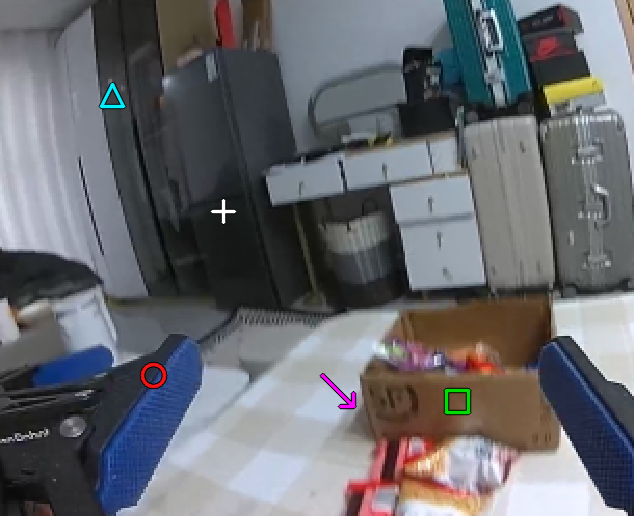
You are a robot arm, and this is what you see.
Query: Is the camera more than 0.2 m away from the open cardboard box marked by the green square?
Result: Yes
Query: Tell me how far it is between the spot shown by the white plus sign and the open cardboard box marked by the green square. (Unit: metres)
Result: 2.16
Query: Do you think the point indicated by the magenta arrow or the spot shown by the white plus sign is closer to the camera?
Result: point indicated by the magenta arrow
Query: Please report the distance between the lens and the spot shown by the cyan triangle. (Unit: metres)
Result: 2.75
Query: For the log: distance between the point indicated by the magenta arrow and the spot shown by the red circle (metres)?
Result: 0.50
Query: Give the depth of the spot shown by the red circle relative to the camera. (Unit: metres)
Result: 0.09
